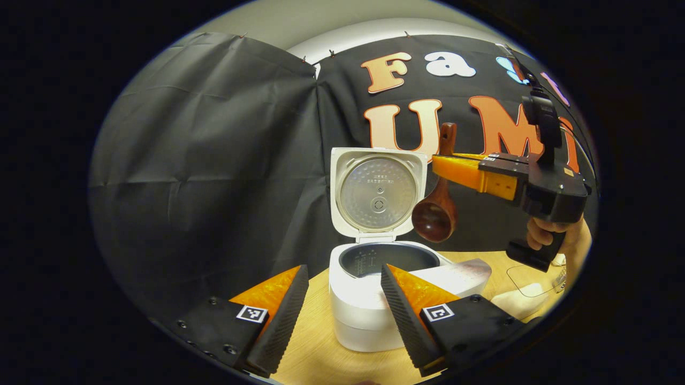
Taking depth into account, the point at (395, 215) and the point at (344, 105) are 70 centimetres apart.
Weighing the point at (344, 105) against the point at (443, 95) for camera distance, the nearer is the point at (443, 95).
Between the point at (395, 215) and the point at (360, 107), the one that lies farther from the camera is the point at (360, 107).
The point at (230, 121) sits 47 centimetres from the camera.
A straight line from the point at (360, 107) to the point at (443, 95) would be 39 centimetres long.
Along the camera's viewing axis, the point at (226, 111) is 45 centimetres out.
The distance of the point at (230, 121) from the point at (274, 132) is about 21 centimetres.
